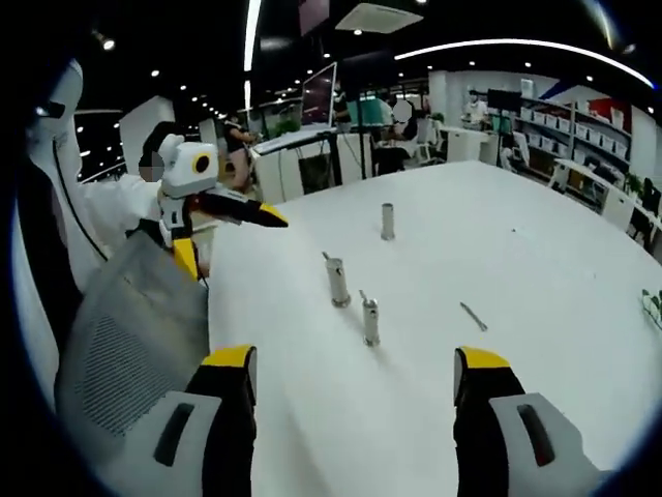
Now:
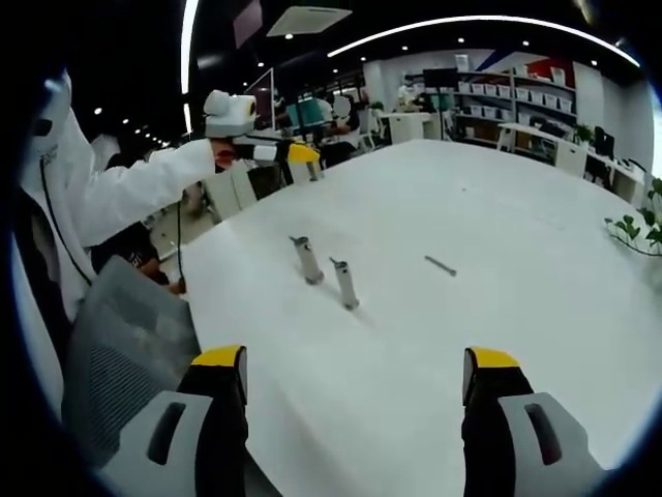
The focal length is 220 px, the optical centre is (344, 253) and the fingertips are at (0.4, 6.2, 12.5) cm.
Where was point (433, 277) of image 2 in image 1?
[462, 329]
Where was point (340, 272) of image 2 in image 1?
[368, 311]
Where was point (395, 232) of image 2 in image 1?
[434, 268]
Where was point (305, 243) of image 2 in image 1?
[338, 267]
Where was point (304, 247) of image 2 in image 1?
[336, 271]
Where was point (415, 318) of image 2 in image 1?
[432, 372]
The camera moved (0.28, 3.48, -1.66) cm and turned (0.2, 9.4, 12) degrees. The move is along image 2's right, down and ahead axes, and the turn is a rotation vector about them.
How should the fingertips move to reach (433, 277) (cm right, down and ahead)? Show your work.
In image 1: (462, 329)
Lens distortion: too large to triangulate
Depth by eye ~ 26.3 cm
Right of the camera ~ 11.3 cm
Down from the camera ~ 3.0 cm
From the fingertips = (right, down, depth) - fingertips = (11.3, 3.0, 26.3) - (0.4, 6.2, 12.5) = (10.9, -3.2, 13.8) cm
Between the fingers? no
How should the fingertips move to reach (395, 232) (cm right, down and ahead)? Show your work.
In image 1: (434, 268)
Lens distortion: small
Without the rotation = (434, 268) rotated by (-0.2, -9.4, -12) degrees = (396, 254)
Parallax in y = 254 - 232 = 22 px
Pixels from centre = 254 - 253 = 1 px
Depth = (focal length * move down - pixels from centre * move ahead) / parallax = (220 * 3.48 - 1 * (-1.66)) / 22 = (765.6 - (-1.66)) / 22 = 767.26 / 22 = 34.9 cm
Right of the camera ~ 8.3 cm
Down from the camera ~ -3.4 cm
From the fingertips = (right, down, depth) - fingertips = (8.3, -3.4, 34.9) - (0.4, 6.2, 12.5) = (7.9, -9.6, 22.4) cm
Between the fingers? no
